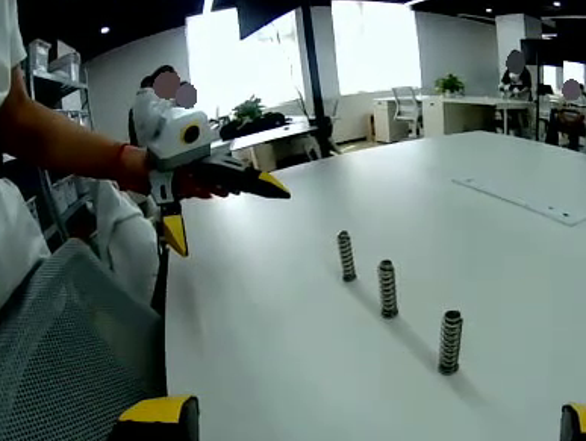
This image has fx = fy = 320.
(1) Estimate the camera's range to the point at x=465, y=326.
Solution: 0.251 m.
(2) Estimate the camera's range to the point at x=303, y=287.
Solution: 0.373 m.
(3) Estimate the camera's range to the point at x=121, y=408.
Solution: 0.230 m.
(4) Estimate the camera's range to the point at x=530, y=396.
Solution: 0.163 m.
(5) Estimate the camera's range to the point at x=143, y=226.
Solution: 1.041 m.
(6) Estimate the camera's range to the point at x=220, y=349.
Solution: 0.303 m.
